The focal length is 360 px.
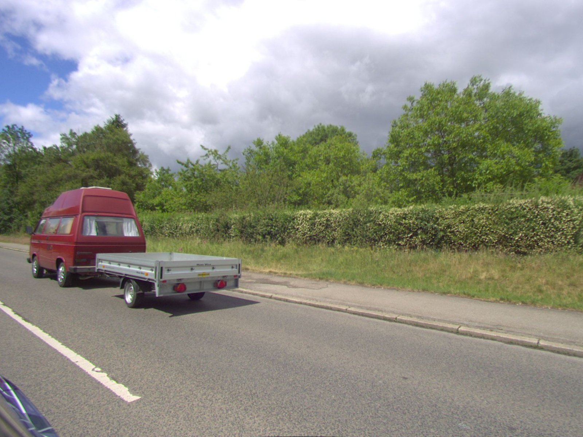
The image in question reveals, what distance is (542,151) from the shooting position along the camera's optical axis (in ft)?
52.3

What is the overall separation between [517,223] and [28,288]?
42.5 feet

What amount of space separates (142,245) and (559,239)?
10.7m

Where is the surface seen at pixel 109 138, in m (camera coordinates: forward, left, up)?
(36.72, 18.09, 7.68)

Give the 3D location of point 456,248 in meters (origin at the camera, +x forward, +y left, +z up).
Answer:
(11.24, -5.19, -0.91)

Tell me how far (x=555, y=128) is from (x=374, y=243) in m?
9.34

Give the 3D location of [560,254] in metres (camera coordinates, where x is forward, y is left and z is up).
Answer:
(9.34, -7.10, -0.92)

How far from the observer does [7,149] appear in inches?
1903

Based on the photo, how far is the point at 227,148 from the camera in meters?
26.2

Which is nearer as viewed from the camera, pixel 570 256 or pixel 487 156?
pixel 570 256

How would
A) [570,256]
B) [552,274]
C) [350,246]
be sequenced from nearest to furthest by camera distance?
[552,274], [570,256], [350,246]

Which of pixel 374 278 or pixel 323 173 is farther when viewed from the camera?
pixel 323 173

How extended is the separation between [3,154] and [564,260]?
59884 millimetres

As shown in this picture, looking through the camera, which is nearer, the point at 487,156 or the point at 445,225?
the point at 445,225

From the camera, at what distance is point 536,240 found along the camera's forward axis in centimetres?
990

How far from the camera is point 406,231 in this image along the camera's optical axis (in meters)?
12.2

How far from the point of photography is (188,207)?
2427 cm

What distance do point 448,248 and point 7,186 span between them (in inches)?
2249

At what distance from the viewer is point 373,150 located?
59.5 ft

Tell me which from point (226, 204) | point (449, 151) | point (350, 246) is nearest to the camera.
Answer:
point (350, 246)

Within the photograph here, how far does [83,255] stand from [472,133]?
14.7 m

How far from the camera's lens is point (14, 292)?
840cm

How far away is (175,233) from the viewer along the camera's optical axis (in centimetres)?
2236
